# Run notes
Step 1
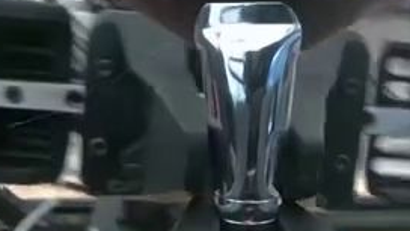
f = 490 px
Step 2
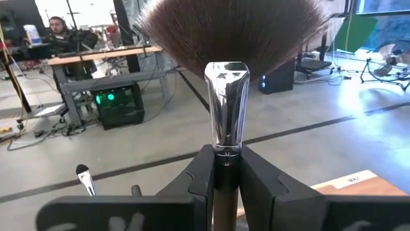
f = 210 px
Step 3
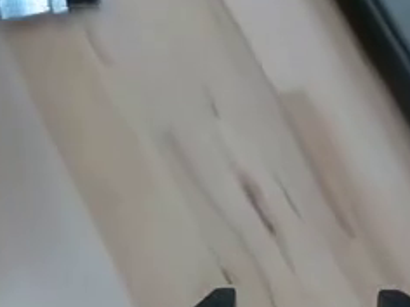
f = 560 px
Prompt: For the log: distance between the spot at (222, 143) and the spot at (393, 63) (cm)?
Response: Around 15.1 cm.

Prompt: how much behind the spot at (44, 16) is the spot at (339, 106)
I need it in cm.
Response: Close to 6.7 cm.

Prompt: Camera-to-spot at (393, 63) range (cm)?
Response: The spot at (393, 63) sits about 36.7 cm away.

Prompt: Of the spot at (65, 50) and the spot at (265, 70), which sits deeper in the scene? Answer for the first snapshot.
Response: It's the spot at (65, 50).

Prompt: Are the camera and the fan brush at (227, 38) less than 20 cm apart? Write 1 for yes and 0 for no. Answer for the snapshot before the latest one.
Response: 1

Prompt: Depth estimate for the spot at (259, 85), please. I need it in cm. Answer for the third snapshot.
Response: The camera is 31.6 cm from the spot at (259, 85).

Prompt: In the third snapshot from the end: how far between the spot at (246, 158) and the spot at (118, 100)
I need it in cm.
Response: Close to 7.7 cm.

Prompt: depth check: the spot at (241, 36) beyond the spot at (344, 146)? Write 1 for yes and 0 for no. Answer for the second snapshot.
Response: 0

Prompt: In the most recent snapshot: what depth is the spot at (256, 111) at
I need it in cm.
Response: Maybe 30.5 cm.

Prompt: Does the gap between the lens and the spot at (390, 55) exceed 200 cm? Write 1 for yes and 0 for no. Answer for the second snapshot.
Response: 1

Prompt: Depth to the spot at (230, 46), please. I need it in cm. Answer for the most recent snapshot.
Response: Approximately 31.9 cm.

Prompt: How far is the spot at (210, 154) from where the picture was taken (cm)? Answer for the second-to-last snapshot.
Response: Approximately 9.3 cm.

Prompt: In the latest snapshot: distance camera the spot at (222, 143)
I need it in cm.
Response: That's 28.3 cm.

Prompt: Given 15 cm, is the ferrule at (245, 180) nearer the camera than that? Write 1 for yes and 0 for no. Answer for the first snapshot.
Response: 1

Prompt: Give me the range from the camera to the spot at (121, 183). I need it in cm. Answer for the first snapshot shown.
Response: 16.3 cm from the camera.

